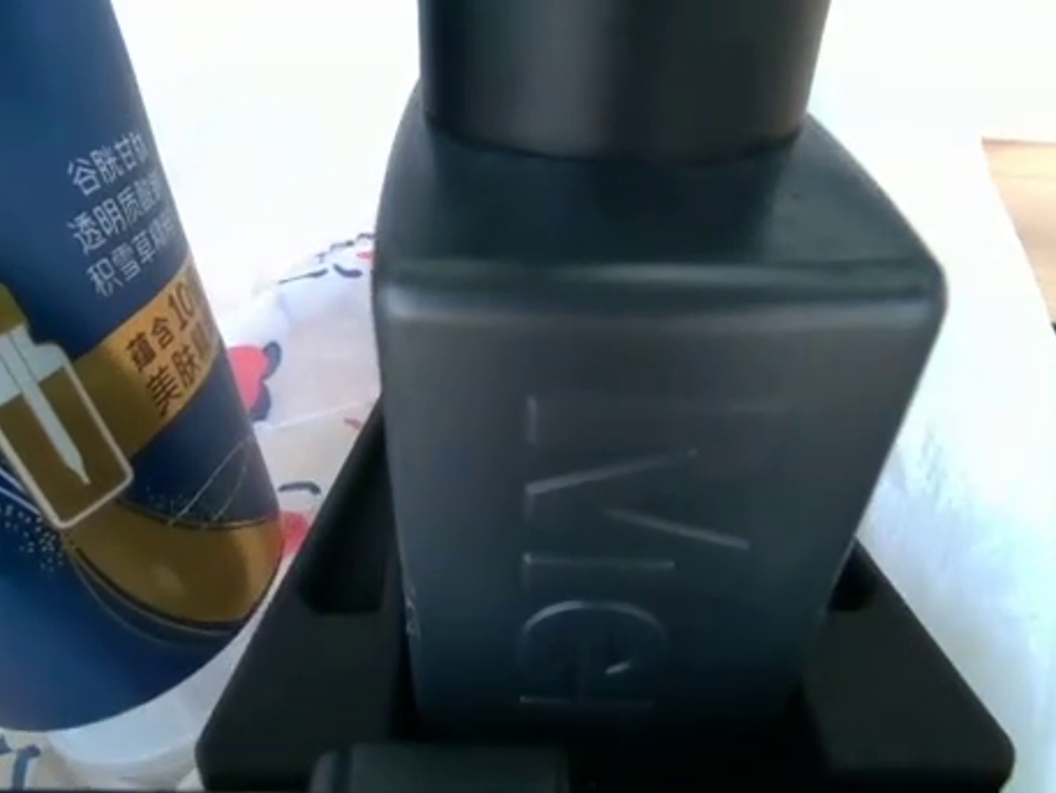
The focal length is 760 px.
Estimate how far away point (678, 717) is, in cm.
7.4
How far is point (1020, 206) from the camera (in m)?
0.302
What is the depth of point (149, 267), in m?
0.104
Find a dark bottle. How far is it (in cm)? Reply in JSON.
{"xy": [659, 285], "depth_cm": 4.8}
